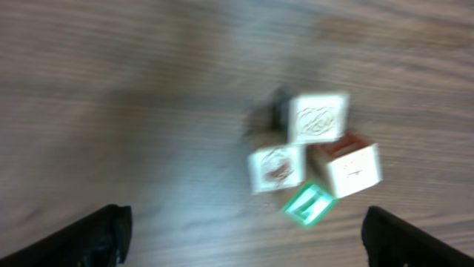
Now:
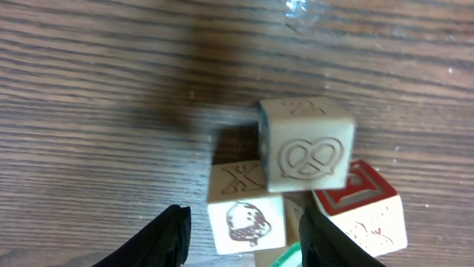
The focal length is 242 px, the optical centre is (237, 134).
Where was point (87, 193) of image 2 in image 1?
[152, 161]
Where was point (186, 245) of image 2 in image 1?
on the gripper
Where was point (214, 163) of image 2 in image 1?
[247, 133]
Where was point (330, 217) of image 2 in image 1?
[329, 162]
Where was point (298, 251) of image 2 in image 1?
[309, 189]
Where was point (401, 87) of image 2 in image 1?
[369, 80]
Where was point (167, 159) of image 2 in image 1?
[213, 132]
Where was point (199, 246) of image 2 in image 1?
[231, 202]
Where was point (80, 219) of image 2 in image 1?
[143, 182]
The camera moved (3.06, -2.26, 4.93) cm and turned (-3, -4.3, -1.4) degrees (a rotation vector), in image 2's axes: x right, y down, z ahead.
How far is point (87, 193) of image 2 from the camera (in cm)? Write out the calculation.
In image 1: (152, 161)
Lens distortion: small
Without the rotation = (152, 161) rotated by (3, 4.3, 1.4) degrees = (172, 146)
Disparity in x = 172 - 87 = 85 px
Pixels from centre = 172 - 237 = -65 px
Depth = (focal length * move right - pixels from centre * move ahead) / disparity = (242 * 3.06 - (-65) * 4.93) / 85 = (740.52 - (-320.45)) / 85 = 1060.97 / 85 = 12.5 cm
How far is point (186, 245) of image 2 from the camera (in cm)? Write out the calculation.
In image 1: it moves with the camera, so can't triangulate
Estimated depth ~ 9.3 cm
